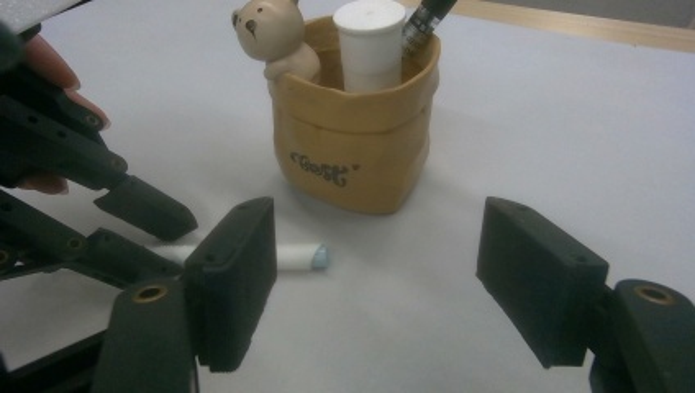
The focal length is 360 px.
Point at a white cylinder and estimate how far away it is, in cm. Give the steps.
Position in the image: (369, 41)
Endpoints: (340, 46), (402, 46)
Size in pixels = 402 - 340 = 62 px
Actual size ≈ 2.3 cm
Depth = focal length · actual size / size in pixels = 360 · 2.3 / 62 = 13.4 cm
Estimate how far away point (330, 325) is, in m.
0.156
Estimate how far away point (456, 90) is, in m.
0.264
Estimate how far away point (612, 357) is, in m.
0.063
